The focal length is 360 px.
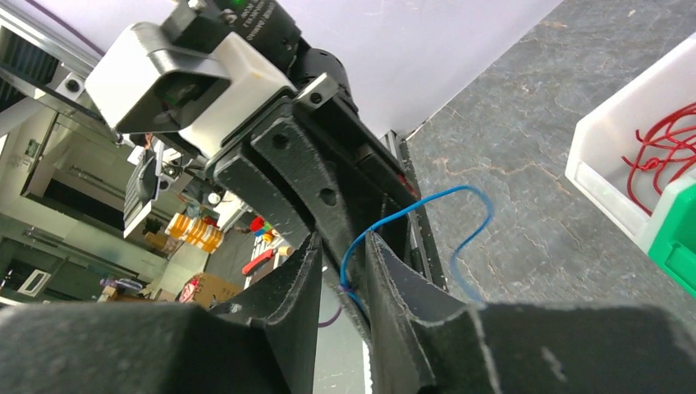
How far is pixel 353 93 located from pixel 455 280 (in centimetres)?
47.1

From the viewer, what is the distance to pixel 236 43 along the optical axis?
0.157m

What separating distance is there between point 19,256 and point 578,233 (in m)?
5.510

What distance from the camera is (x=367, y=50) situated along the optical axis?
0.711 m

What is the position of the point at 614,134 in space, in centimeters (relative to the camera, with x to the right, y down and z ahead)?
(26.4, -6.2, 34.6)

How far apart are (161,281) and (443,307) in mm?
5620

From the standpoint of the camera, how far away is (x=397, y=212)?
20.0 centimetres

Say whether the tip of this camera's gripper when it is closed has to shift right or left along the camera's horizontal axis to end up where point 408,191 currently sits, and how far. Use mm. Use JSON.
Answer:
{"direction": "right", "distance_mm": 36}

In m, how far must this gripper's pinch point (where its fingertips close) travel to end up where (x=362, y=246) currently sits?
0.019

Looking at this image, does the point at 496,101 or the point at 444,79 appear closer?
the point at 496,101

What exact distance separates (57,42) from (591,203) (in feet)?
2.960

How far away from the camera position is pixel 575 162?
363 millimetres

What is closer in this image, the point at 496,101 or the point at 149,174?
the point at 496,101

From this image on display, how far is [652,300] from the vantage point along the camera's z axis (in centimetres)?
29.5

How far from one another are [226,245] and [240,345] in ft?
14.682

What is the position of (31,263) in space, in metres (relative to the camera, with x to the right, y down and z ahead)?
(-3.689, 0.779, 4.120)

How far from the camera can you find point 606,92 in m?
0.433

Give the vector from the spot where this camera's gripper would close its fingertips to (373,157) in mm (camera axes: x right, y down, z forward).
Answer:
(16, -38, 35)

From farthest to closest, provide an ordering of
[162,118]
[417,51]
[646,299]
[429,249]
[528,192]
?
[417,51] → [429,249] → [528,192] → [646,299] → [162,118]

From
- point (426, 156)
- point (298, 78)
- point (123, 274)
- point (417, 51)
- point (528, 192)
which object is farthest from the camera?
point (123, 274)

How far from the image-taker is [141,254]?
488.4cm

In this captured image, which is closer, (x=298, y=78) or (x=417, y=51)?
(x=298, y=78)

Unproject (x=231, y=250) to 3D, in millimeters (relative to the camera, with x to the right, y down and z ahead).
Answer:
(-1282, 593, 3943)

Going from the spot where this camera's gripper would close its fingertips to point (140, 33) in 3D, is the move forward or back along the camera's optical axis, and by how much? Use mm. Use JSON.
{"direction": "back", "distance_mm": 19}

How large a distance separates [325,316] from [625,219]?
47.7 cm

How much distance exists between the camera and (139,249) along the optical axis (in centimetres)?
487.3

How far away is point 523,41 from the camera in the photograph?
0.618 m
